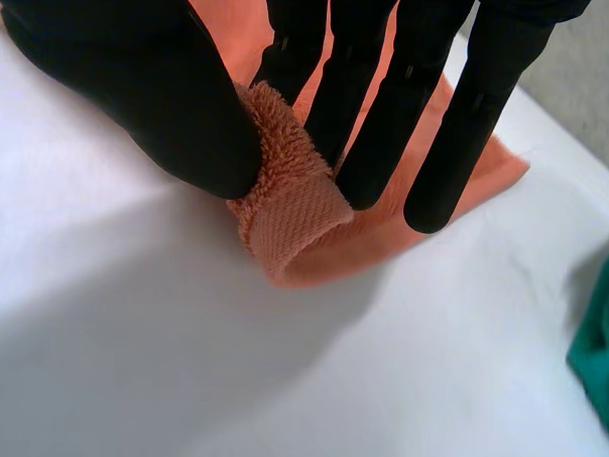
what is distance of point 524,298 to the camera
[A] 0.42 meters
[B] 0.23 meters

[B]

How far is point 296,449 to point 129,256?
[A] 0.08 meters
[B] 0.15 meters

[A]

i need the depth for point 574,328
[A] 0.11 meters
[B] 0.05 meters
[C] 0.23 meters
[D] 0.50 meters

[C]

